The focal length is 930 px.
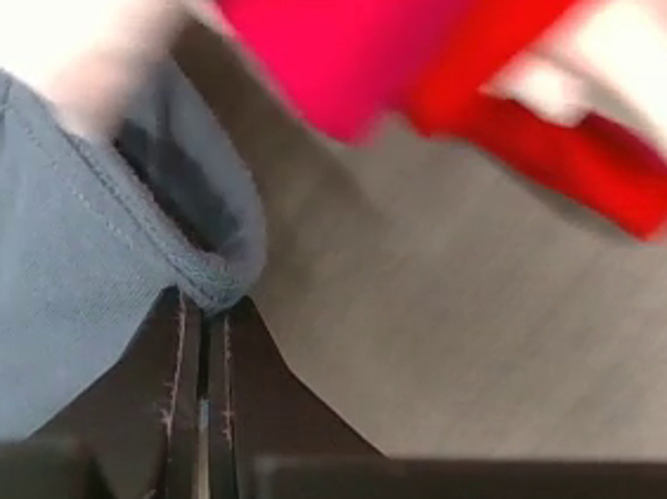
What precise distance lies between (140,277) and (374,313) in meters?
0.05

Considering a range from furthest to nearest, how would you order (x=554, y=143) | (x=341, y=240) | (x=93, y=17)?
(x=341, y=240) > (x=554, y=143) > (x=93, y=17)

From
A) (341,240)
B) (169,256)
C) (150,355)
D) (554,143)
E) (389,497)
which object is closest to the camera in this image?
(389,497)

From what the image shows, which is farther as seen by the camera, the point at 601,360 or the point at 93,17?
the point at 601,360

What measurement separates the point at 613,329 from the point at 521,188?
0.100ft

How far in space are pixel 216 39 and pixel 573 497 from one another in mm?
176

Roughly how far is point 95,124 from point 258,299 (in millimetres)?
104

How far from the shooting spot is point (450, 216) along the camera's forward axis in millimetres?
183

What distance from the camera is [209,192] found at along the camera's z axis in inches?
7.20

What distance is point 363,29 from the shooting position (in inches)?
3.77

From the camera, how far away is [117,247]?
0.19 metres

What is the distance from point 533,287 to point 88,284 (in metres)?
0.09

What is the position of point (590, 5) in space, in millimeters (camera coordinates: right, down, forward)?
(32, -31, 121)

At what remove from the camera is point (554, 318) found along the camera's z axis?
0.580 ft

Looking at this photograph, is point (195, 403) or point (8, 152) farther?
point (8, 152)

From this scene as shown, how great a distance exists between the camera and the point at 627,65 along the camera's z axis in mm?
122

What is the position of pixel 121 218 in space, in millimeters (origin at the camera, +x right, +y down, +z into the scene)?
(-43, -6, 185)

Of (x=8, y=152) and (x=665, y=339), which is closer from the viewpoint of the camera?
(x=665, y=339)

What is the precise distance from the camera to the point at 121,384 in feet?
0.34

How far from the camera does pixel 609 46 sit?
0.12 meters

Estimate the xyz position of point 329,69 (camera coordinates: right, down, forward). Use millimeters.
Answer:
(-1, -19, 98)

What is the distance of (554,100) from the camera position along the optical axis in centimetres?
13.0

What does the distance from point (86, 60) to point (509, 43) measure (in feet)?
0.18
